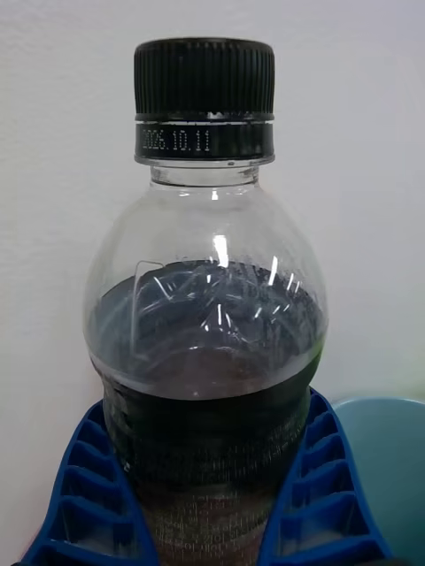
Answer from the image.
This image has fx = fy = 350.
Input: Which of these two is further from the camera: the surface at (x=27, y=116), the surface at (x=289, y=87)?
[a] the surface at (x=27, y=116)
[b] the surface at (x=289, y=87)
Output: b
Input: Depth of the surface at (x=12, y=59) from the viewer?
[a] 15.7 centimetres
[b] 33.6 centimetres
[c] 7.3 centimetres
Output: a
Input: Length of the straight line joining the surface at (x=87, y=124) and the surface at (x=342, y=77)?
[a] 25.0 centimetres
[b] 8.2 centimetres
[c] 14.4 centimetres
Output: c
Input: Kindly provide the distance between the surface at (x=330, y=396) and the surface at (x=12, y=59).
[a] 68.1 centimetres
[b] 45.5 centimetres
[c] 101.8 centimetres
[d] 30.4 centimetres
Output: d
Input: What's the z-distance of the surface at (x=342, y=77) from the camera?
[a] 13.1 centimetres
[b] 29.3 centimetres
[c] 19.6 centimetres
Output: c
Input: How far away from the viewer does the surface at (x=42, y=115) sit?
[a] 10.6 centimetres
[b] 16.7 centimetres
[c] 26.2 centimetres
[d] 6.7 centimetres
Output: b
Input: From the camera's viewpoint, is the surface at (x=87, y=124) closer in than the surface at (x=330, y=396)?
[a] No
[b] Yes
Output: b
